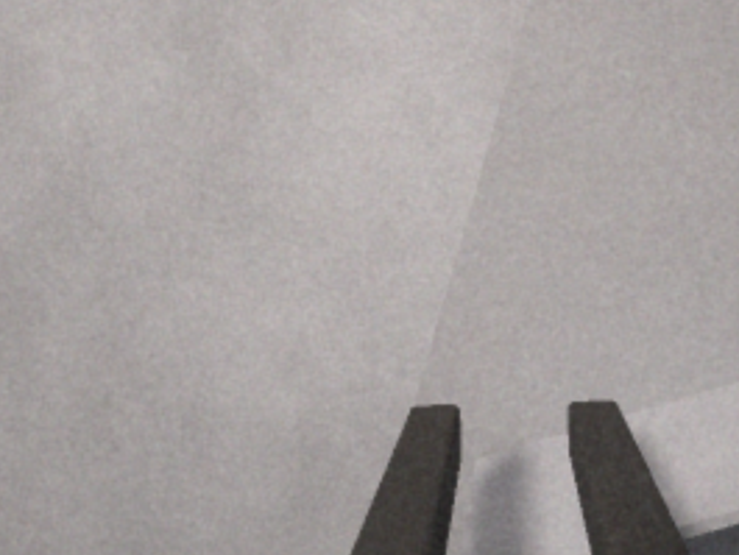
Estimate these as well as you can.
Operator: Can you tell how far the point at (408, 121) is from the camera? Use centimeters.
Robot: 19.6 centimeters.
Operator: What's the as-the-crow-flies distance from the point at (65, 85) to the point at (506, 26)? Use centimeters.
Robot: 14.7 centimeters.
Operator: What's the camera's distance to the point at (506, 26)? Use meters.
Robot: 0.184 meters.
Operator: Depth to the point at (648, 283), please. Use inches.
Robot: 7.2 inches.
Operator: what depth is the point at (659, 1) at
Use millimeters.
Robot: 171 millimeters.
